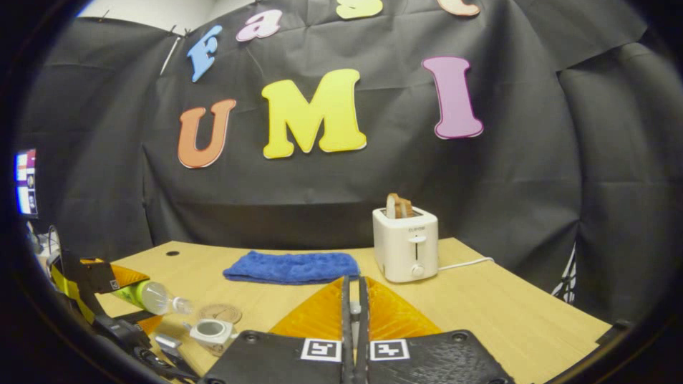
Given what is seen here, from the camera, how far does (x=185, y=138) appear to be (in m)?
0.807

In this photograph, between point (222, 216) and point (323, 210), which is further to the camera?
point (222, 216)

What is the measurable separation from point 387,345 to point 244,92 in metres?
0.948

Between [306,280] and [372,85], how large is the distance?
2.181 feet

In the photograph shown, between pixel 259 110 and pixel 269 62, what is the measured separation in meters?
0.241

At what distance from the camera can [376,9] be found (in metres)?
0.645

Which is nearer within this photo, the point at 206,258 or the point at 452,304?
the point at 452,304

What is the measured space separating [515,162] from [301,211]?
26.81 inches

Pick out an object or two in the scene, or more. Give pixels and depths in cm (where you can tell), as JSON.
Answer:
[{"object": "wooden table", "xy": [505, 314], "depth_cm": 25.8}, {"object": "white toaster", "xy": [404, 242], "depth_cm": 44.0}, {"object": "bottle", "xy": [151, 296]}, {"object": "folded blue cloth", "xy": [291, 267], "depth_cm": 56.9}, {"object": "coaster", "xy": [220, 312], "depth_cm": 34.9}, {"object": "screen", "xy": [26, 181]}]

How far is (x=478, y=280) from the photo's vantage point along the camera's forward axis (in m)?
0.395

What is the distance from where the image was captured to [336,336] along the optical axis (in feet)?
0.262

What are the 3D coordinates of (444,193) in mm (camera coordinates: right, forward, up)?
(309, 641, -8)

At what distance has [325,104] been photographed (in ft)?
2.287

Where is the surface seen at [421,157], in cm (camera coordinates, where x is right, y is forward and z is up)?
(23.0, 62.9, 11.2)

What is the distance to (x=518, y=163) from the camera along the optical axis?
1.720 feet

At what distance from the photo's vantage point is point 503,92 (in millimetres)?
510

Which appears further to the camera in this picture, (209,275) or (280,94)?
(280,94)

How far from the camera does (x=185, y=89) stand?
33.00 inches
